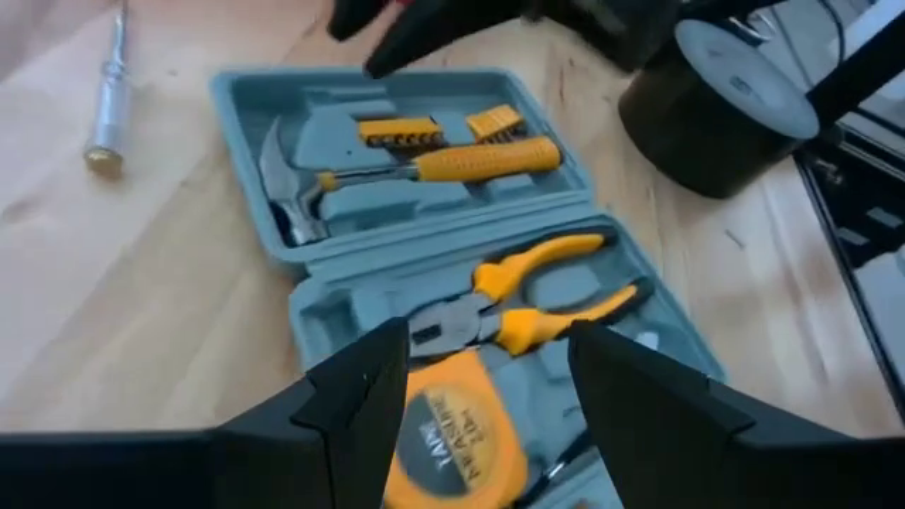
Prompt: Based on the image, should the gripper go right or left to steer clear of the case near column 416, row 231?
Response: right

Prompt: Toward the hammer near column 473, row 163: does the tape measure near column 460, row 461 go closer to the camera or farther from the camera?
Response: farther

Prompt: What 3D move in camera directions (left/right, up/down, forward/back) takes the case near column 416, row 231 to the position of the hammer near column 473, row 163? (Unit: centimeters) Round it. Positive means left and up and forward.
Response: [-3, 4, 4]

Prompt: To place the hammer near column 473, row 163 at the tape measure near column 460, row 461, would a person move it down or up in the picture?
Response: down

